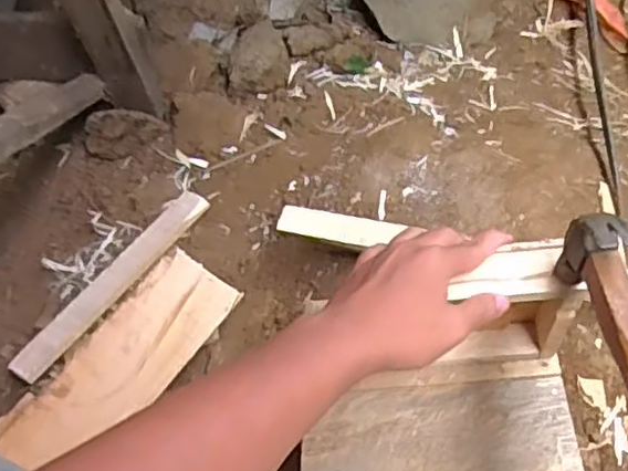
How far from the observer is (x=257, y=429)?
1.103ft

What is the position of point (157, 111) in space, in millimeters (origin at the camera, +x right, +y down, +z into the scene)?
(-207, -167, 973)

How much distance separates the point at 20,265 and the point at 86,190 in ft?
0.394

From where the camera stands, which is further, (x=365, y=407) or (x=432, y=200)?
(x=432, y=200)

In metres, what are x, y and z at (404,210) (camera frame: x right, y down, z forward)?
(0.102, -0.028, 0.795)

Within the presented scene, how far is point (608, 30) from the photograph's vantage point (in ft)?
3.332

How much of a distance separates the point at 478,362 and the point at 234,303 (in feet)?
0.900

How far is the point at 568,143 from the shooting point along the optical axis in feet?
2.967

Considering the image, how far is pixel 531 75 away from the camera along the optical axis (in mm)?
991

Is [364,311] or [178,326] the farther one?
[178,326]

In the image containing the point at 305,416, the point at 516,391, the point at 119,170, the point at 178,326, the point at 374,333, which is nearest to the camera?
the point at 305,416

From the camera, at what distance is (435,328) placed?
439mm

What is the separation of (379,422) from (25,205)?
1.915 ft

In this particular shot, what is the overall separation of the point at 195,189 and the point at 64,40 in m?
0.262

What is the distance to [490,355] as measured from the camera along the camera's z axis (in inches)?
24.02

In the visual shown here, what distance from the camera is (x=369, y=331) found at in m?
0.421

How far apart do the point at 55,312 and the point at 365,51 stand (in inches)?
20.54

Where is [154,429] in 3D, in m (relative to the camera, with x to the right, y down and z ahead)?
(-0.067, 0.082, 0.311)

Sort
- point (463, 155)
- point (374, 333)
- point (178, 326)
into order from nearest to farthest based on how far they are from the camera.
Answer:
point (374, 333)
point (178, 326)
point (463, 155)

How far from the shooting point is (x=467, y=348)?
0.614 meters

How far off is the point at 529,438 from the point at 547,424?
0.021 meters

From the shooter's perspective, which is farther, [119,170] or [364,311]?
[119,170]

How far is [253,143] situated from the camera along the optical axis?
0.937 m
